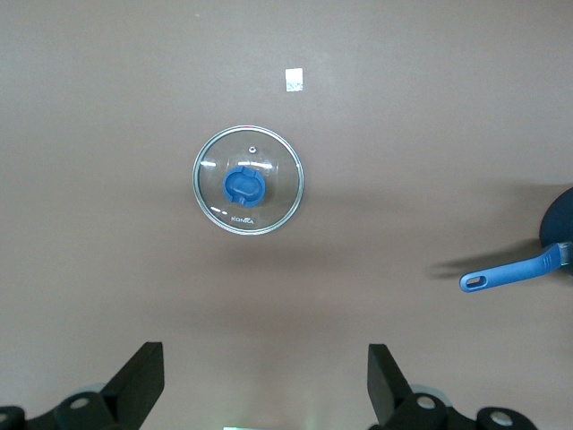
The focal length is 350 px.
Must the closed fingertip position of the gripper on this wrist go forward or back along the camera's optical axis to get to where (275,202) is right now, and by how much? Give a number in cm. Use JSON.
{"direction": "forward", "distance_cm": 38.8}

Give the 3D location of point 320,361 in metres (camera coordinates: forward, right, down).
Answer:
(0.633, 0.056, 0.261)

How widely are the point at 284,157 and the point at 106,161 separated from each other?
10.84 inches

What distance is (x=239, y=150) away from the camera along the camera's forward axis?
53.1 cm

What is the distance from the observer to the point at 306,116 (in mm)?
518

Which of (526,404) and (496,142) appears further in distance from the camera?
(526,404)

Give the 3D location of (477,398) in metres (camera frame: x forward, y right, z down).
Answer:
(0.651, 0.356, 0.339)

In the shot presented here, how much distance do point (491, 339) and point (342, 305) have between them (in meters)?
0.278

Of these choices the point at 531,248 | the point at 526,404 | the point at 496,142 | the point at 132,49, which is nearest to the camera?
the point at 132,49

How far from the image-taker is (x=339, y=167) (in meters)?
0.539

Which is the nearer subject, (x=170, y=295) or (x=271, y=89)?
(x=271, y=89)

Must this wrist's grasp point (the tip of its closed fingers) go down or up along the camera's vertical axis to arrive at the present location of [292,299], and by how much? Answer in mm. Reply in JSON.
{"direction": "down", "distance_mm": 77}

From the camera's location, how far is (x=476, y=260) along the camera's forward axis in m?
0.579

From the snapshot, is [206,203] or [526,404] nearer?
[206,203]

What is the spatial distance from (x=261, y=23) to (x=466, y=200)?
409 mm

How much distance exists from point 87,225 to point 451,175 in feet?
1.938

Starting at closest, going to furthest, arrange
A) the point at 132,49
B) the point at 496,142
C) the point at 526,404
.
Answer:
the point at 132,49 < the point at 496,142 < the point at 526,404

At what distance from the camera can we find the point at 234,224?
22.15 inches

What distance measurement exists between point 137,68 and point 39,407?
654mm

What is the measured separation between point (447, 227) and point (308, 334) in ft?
0.981

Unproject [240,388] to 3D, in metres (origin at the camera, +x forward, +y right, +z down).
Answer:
(0.650, -0.092, 0.319)

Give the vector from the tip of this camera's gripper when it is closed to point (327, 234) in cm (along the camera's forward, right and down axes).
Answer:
(40.4, 7.2, -3.7)

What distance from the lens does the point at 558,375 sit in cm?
63.2

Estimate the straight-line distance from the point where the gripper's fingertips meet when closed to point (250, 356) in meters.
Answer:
0.506

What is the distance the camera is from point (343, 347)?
62.4cm

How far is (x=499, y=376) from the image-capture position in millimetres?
637

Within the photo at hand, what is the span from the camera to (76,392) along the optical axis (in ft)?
2.139
